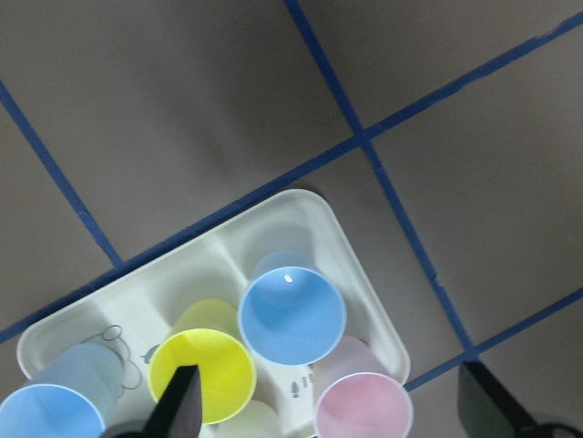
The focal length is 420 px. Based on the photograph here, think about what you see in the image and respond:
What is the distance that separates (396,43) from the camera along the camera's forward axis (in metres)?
0.354

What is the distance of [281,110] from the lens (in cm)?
35.6

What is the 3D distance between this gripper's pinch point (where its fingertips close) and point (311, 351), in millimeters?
155

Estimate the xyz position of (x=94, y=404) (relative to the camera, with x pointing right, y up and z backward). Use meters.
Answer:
(-0.142, -0.130, -0.299)

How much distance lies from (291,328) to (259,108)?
0.185 metres

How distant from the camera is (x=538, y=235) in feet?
1.313

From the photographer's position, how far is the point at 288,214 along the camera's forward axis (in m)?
0.368

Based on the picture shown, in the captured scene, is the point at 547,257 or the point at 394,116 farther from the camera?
the point at 547,257

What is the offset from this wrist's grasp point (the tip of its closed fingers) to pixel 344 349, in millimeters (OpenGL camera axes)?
(31, -53, -201)

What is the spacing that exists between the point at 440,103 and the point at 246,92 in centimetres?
16.8

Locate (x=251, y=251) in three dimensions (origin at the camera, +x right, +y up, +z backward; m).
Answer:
(-0.037, -0.027, -0.371)

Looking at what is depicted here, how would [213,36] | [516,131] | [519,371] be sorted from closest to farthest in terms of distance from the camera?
[213,36] → [516,131] → [519,371]

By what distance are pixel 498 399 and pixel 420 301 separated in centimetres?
29.0

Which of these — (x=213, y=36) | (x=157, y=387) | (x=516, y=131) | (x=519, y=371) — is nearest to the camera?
(x=157, y=387)

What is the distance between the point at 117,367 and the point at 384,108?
1.051 ft

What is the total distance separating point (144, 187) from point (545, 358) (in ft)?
1.382

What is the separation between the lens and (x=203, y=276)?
37.0cm

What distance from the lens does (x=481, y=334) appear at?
1.360ft

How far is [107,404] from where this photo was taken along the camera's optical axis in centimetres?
31.7

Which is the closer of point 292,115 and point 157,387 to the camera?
point 157,387

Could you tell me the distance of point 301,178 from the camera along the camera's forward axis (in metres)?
0.368

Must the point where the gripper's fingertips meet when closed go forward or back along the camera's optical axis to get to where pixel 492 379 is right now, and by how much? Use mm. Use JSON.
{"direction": "back", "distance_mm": 31}

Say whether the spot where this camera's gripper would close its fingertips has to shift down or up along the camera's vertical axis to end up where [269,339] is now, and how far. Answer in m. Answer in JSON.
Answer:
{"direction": "down", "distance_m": 0.034}

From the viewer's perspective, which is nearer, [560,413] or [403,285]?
[403,285]

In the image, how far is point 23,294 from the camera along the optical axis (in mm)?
364

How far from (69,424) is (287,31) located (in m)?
0.344

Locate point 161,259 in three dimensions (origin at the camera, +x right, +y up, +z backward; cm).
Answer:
(-11.3, -3.3, -35.9)
